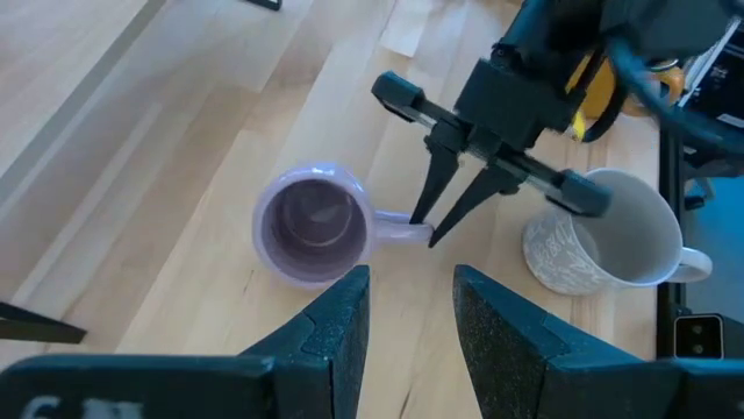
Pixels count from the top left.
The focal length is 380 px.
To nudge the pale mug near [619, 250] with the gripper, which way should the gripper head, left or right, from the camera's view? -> Right
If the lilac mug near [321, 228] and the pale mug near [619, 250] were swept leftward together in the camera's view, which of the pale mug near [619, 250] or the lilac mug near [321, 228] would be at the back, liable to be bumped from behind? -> The pale mug
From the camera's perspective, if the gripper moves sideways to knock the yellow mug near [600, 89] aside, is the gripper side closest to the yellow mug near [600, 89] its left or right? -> Right
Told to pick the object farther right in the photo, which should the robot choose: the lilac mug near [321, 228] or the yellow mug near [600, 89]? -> The yellow mug
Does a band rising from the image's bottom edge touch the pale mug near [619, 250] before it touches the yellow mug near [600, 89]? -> Yes
